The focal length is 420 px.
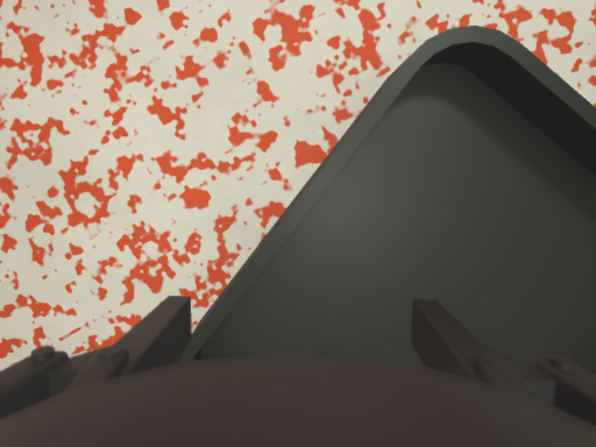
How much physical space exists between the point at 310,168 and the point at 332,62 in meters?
0.06

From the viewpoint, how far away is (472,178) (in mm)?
236

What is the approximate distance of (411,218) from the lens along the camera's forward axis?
0.24m

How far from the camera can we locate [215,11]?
0.23 meters

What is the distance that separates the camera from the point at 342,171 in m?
0.24

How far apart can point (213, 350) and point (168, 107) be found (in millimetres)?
145

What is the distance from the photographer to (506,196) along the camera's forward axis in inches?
9.35

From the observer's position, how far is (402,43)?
229 millimetres

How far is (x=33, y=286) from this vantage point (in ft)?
0.82

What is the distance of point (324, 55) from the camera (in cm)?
23.0

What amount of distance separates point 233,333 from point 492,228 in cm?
16.4

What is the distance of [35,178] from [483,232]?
0.854 feet

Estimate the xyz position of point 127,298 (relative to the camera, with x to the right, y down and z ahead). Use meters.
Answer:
(-0.102, 0.045, 0.250)

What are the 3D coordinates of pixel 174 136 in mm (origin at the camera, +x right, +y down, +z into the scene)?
(-70, -49, 236)
